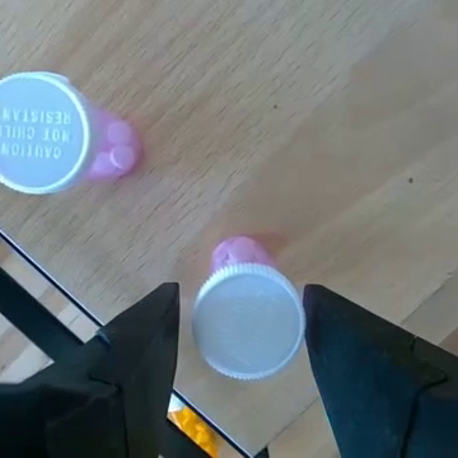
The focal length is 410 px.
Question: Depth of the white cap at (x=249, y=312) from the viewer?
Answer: About 0.093 meters

